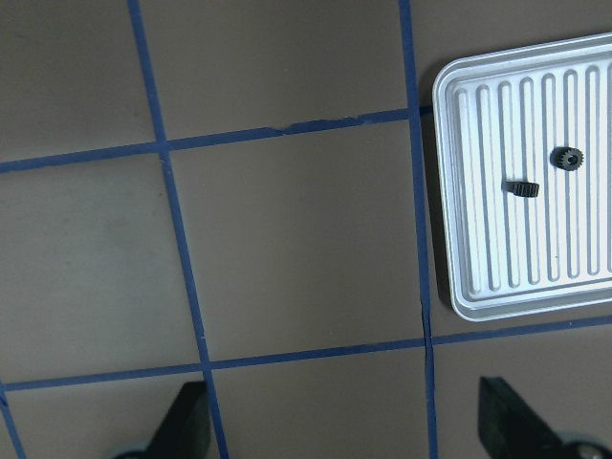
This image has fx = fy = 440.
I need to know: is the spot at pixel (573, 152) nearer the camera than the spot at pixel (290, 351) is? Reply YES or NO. YES
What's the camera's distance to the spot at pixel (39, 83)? Its depth is about 413 mm.
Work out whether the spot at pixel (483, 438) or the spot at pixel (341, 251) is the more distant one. It's the spot at pixel (341, 251).
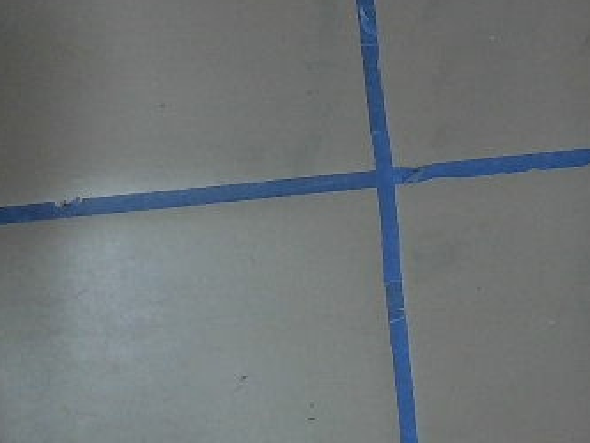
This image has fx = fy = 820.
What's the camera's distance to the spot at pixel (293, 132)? Its depth is about 478 mm.
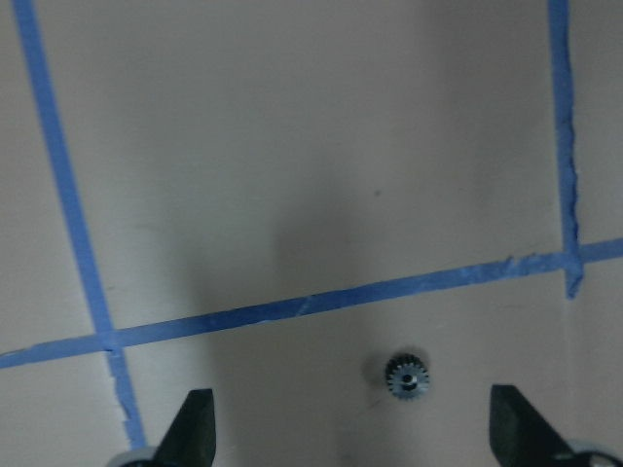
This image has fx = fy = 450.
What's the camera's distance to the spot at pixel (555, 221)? Its depth is about 228 mm.
